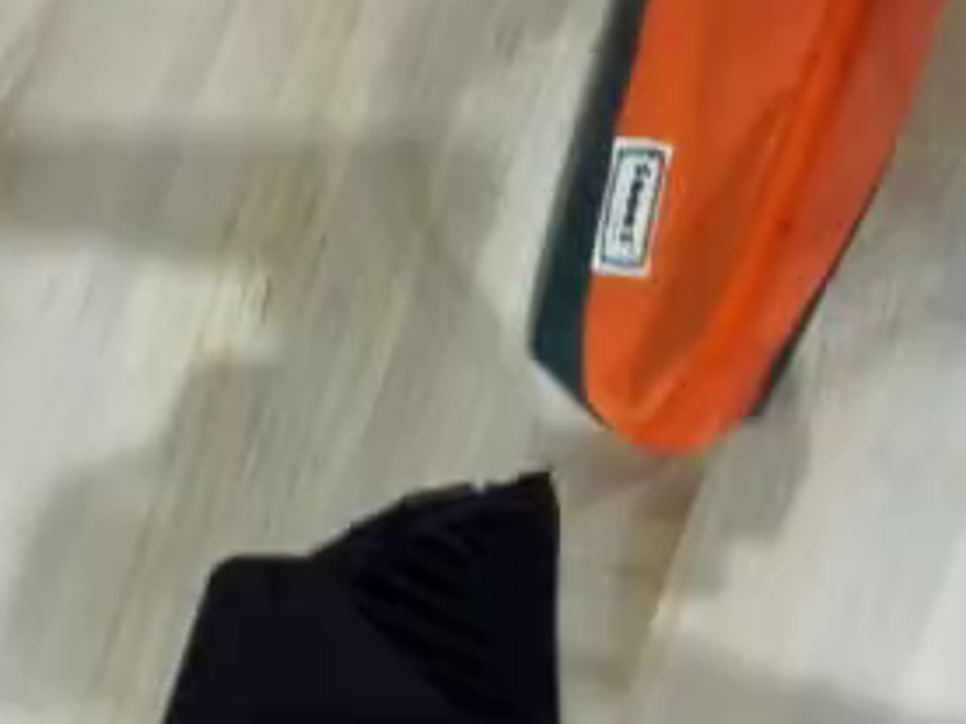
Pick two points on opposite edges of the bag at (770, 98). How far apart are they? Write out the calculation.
True size ~ 9.5 cm
Edge pixels: (601, 53), (899, 133)
Size in the image = sqrt((899 - 601)**2 + (133 - 53)**2) = 309 px
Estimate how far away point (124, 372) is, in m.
0.371
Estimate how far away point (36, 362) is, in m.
0.366
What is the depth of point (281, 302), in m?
0.377
